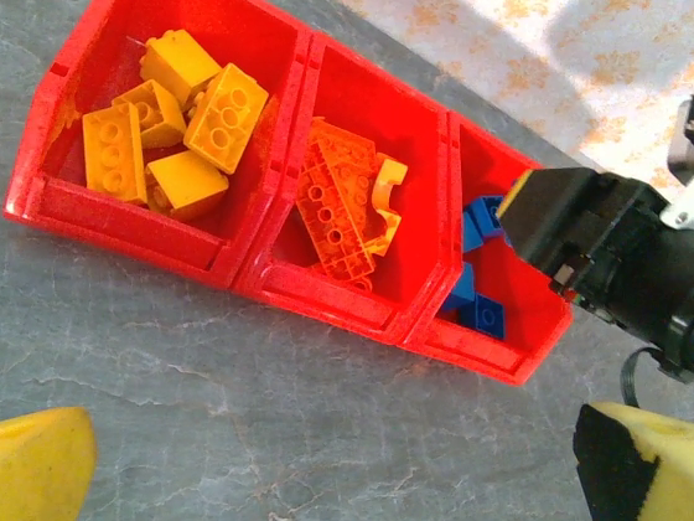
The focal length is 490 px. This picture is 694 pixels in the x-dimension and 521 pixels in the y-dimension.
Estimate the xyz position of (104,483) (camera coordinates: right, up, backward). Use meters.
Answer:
(-0.120, -0.110, -0.237)

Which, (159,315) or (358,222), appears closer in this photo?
(159,315)

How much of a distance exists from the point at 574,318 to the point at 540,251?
0.275 meters

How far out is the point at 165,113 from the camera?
0.292 meters

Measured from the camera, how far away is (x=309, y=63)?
309 millimetres

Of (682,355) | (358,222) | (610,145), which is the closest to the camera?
(682,355)

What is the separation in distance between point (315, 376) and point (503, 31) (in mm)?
431

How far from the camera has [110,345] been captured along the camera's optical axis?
0.855 ft

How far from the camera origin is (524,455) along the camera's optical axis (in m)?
0.400

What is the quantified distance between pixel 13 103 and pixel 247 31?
15.1 cm

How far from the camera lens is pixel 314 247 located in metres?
0.354

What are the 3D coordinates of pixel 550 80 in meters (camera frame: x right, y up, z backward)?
(0.240, 0.212, -0.576)

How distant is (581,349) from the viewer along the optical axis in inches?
19.45

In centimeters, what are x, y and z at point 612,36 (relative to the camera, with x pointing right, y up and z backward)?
(28.4, 23.9, -52.3)

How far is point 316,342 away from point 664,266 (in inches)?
8.00

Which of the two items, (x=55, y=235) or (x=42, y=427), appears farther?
(x=55, y=235)

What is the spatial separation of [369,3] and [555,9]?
0.193 m

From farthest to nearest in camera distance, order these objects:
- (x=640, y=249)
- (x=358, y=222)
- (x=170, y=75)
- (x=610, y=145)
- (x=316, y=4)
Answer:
(x=610, y=145) → (x=316, y=4) → (x=358, y=222) → (x=170, y=75) → (x=640, y=249)

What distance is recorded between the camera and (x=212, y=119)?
0.288 meters

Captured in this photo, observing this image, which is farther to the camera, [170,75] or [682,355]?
[170,75]

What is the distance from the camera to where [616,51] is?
538mm

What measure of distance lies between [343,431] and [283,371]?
5.6 centimetres

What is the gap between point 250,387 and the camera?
29.5 centimetres
